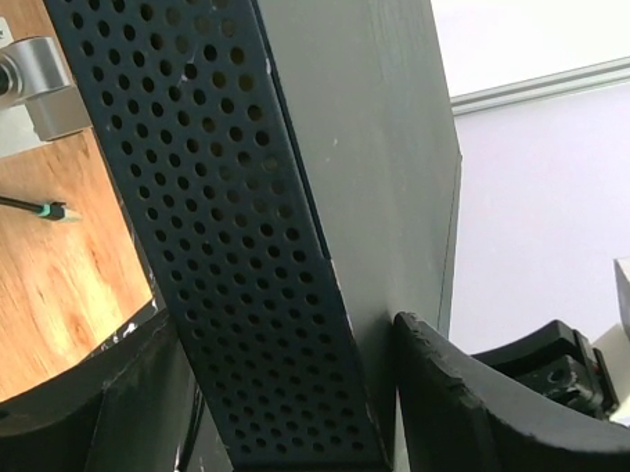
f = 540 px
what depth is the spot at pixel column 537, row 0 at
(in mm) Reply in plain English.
It's roughly 911 millimetres from the lens.

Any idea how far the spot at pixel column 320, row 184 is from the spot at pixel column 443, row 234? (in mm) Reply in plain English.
roughly 201 millimetres

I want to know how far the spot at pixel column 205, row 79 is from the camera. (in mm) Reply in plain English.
About 98 millimetres.

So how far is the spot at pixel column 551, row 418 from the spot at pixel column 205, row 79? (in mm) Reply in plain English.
I get 80 millimetres.

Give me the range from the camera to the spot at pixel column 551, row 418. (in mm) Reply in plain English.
That's 78 millimetres.

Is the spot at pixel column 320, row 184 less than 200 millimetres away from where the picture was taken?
yes

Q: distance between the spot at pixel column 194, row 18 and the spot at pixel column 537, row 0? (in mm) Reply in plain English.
Roughly 972 millimetres in a straight line.

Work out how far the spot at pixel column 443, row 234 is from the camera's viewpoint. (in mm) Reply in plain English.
That's 297 millimetres.

